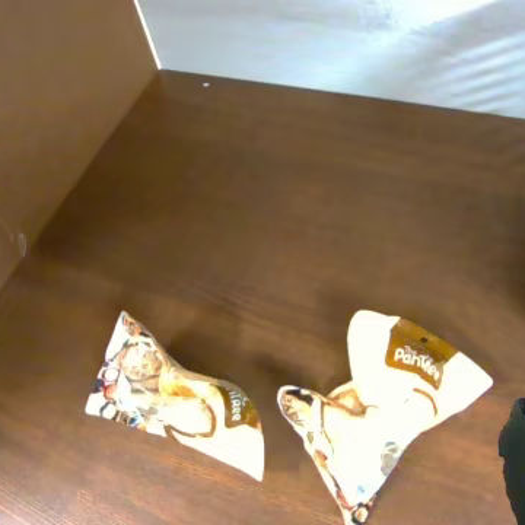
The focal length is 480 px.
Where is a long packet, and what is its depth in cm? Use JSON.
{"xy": [174, 403], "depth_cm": 48.7}
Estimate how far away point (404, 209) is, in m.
0.63
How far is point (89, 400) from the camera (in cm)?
53.9
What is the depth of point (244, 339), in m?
0.56
